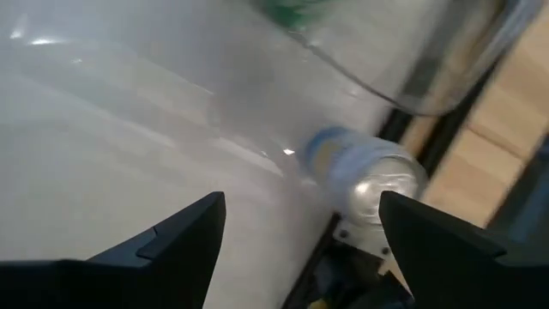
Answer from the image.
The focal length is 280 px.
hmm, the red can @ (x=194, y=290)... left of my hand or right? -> No red can visible
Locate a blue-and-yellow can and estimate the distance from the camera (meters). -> (x=364, y=176), 0.193 m
